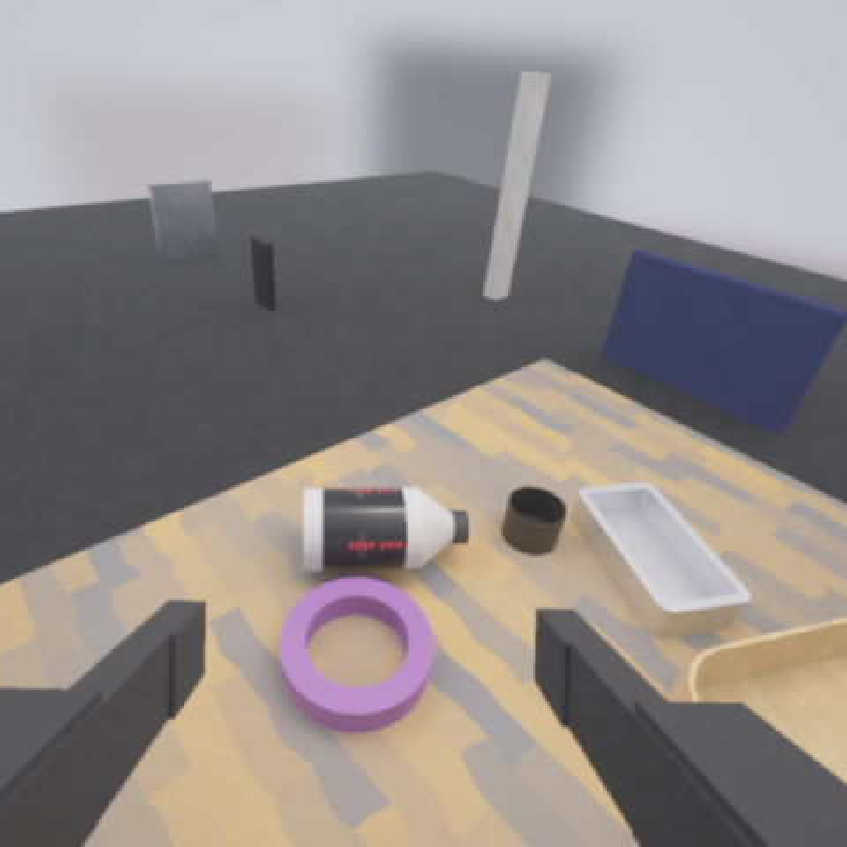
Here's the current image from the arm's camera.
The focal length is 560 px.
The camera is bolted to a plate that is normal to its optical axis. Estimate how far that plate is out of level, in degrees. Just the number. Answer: 56
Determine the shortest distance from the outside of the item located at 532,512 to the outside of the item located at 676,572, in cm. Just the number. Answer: 2.4
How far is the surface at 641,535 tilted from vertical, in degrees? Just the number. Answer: 90
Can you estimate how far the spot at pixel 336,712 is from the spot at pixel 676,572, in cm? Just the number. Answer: 32.9
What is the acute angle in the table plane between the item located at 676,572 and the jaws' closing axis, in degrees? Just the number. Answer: 79
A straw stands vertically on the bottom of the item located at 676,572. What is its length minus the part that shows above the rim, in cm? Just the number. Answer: 2.6
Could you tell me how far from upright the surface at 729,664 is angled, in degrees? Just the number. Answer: 0
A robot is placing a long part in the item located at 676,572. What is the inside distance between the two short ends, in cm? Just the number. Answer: 13.1
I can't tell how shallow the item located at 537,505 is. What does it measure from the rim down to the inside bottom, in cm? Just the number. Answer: 3.6
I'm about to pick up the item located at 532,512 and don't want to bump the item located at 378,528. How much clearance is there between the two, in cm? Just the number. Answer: 4.6
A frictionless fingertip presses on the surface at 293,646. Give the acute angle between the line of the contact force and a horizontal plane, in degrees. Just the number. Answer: 90
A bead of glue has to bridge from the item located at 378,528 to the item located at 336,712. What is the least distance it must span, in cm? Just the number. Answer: 1.1
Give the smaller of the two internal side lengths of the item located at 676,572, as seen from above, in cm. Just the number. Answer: 6.7
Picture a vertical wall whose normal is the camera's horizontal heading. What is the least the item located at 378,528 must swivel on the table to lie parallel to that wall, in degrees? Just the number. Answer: 8
